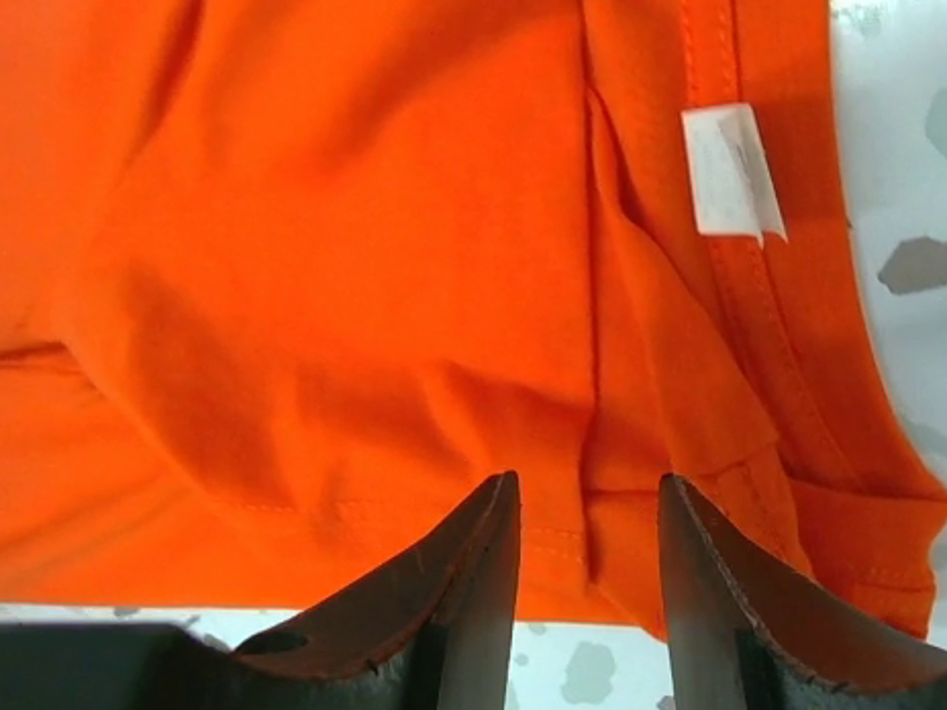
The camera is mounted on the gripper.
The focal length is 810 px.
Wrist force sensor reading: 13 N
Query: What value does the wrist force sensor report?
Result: The wrist force sensor reports 13 N.
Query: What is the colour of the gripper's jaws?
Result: Dark grey to black
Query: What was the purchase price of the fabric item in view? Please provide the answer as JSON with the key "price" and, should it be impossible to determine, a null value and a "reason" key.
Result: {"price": null, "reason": "The purchase price cannot be determined from the photo."}
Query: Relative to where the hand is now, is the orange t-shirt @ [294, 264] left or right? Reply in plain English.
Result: For alignment with the orange t-shirt @ [294, 264], the direction of travel is left.
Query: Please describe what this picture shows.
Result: The picture shows a rumpled piece of bright orange fabric with stitched seams and a small white tag, lying on a pale, grey-spotted surface beneath the dark jaws of a gripper.
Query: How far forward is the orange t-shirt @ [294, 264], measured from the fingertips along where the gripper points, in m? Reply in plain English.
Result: For the fingertips to be even with the orange t-shirt @ [294, 264], the arm must advance 0.085m.
